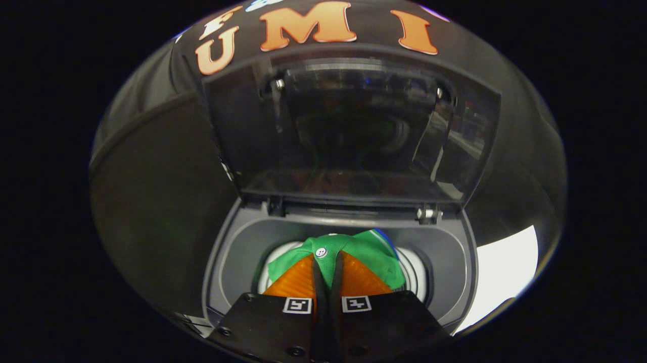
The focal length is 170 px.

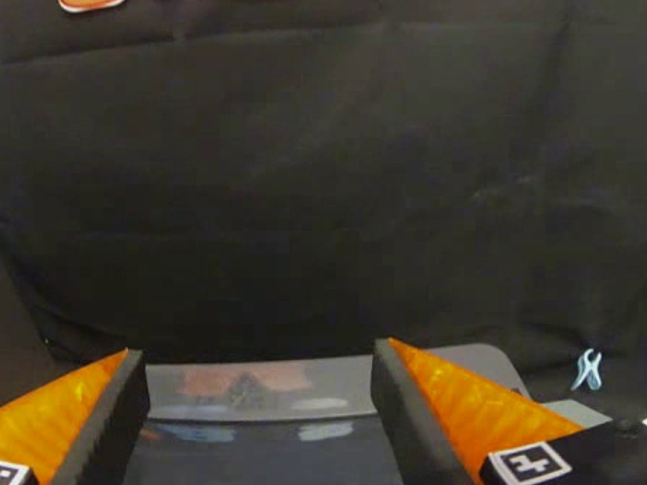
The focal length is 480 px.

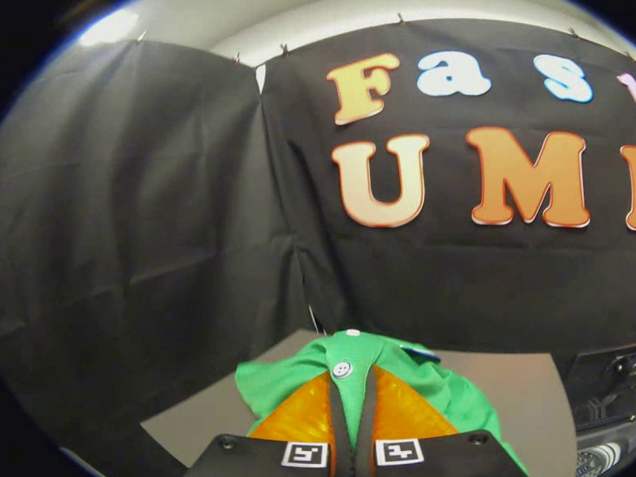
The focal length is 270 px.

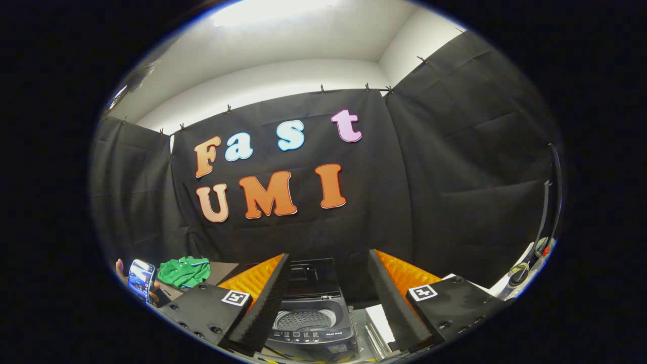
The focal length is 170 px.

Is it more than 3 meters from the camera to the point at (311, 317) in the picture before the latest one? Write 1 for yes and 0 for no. 0
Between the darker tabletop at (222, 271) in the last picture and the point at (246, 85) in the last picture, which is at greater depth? the point at (246, 85) in the last picture
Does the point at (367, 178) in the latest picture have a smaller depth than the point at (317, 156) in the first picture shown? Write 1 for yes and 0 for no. 0
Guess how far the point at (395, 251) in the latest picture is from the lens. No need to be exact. 1.12 meters
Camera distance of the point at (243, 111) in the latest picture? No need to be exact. 1.18 meters
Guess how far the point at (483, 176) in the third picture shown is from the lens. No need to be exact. 0.69 meters
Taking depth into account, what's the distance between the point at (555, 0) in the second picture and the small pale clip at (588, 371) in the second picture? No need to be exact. 1.00 meters
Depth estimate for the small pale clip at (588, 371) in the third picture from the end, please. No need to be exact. 1.07 meters
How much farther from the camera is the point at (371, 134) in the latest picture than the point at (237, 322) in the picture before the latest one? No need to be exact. 0.25 meters
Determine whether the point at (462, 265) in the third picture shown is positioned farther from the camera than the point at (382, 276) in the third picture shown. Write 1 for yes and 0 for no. 0
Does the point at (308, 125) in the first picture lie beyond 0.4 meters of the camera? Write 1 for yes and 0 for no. 0
